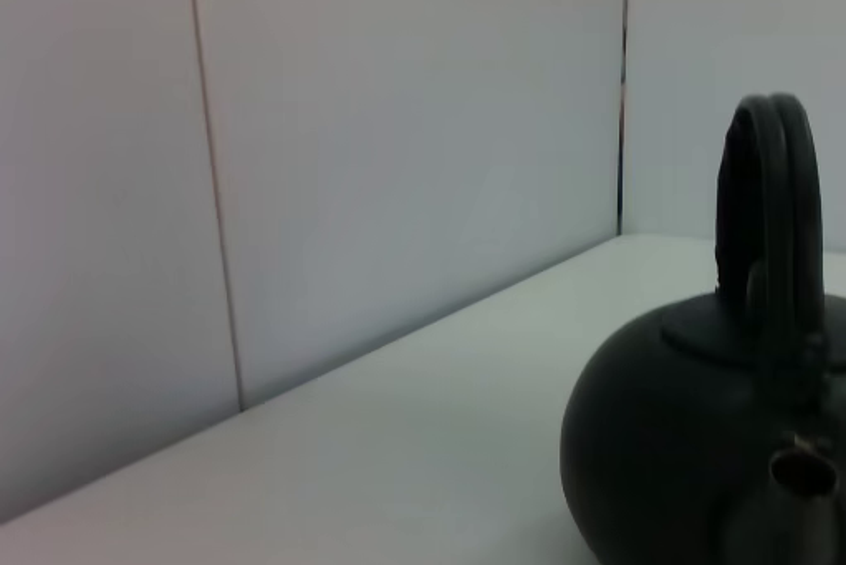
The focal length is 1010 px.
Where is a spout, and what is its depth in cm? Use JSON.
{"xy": [782, 534], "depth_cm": 25.5}
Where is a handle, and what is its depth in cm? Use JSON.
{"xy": [770, 260], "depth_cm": 26.7}
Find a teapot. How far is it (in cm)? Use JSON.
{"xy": [782, 454], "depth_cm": 22.6}
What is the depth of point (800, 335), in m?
0.27
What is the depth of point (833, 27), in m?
0.69
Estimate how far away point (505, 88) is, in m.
0.64
